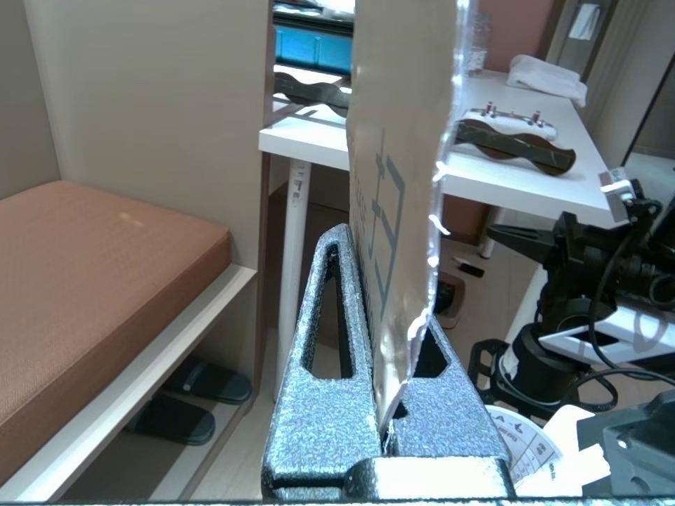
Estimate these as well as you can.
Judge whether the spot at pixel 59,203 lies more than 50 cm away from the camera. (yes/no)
yes
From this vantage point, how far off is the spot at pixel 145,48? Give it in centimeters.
77.3 cm
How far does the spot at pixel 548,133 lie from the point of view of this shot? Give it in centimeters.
80.1 cm
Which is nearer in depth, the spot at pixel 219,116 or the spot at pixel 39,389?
the spot at pixel 39,389
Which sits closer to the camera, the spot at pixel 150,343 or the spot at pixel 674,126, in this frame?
the spot at pixel 150,343
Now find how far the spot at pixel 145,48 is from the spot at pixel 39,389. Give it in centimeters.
57.7 cm
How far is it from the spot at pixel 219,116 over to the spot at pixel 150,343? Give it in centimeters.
40.1 cm
